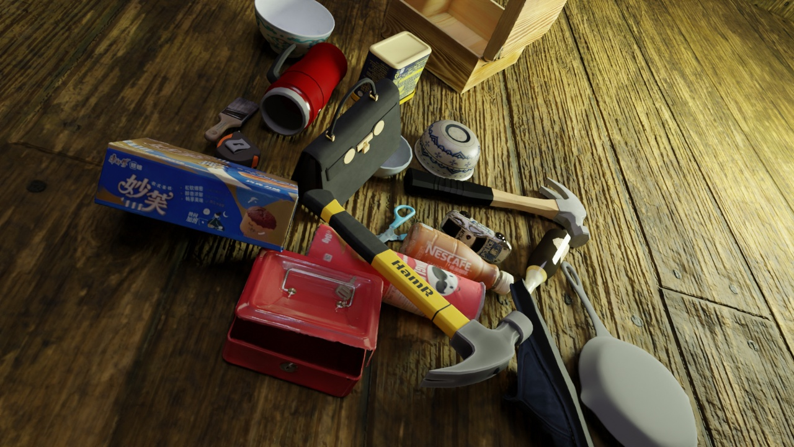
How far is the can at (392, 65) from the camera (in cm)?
103.8
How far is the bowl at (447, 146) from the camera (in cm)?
99.0
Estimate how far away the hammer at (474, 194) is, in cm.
96.0
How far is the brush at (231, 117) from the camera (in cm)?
86.0
